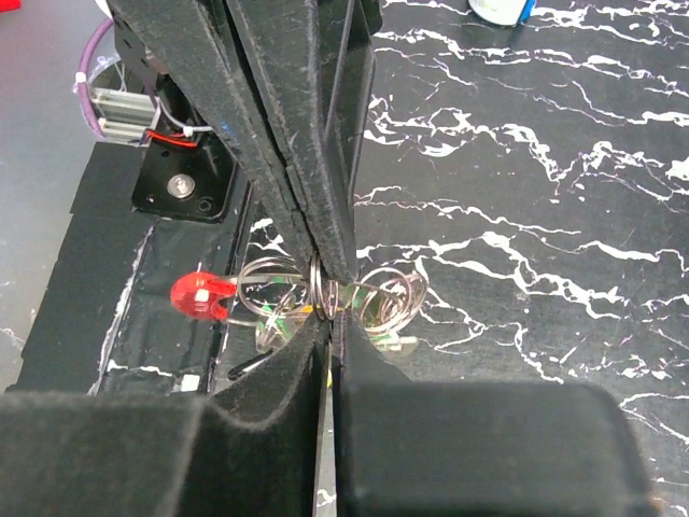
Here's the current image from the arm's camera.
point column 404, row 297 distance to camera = 13 inches
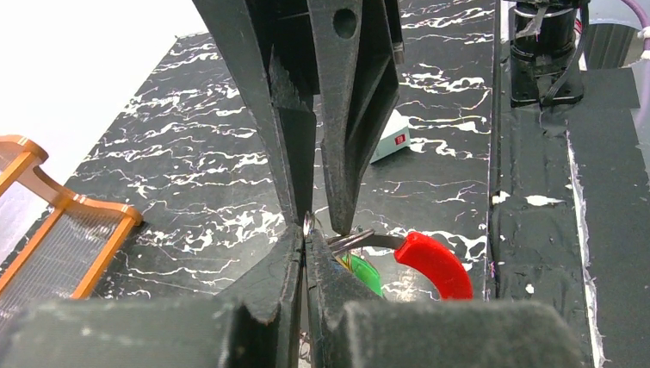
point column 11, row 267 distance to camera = 20 inches
